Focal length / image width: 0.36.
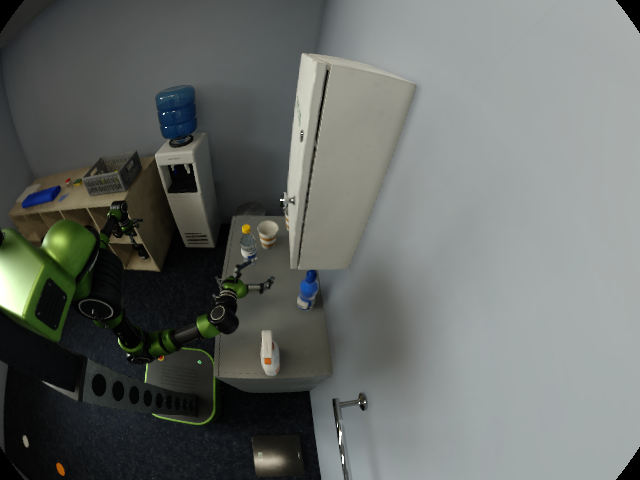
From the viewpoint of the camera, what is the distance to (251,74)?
1.197 m

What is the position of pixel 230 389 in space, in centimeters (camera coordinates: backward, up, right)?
(-121.1, -98.5, -59.0)

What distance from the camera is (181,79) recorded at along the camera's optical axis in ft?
3.606

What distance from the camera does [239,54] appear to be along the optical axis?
42.25 inches

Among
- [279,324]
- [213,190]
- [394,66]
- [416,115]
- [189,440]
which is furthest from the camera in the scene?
[213,190]

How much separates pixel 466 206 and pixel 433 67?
0.196 meters

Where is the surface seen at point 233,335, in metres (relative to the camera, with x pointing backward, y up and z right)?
(-0.751, -0.350, -0.317)

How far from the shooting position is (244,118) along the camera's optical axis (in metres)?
1.433

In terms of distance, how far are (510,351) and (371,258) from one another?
0.331 meters

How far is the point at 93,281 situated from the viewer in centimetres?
26.7

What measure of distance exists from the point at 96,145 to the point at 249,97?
1503mm

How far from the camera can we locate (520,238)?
139 millimetres

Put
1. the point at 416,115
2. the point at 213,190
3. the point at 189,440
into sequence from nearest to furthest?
the point at 416,115 → the point at 189,440 → the point at 213,190

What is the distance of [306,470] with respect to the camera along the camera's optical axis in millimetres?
911

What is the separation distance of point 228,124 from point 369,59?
4.473ft

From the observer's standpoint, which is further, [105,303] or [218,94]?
[218,94]

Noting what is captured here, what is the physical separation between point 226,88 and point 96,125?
1.248 meters

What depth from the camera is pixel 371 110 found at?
294 mm

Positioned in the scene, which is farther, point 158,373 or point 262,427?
point 262,427

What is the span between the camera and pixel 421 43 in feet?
0.749

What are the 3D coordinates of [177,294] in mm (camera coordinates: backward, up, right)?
(-1585, -443, -1159)

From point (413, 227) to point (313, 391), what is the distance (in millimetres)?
1243

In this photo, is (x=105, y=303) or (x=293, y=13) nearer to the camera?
(x=105, y=303)
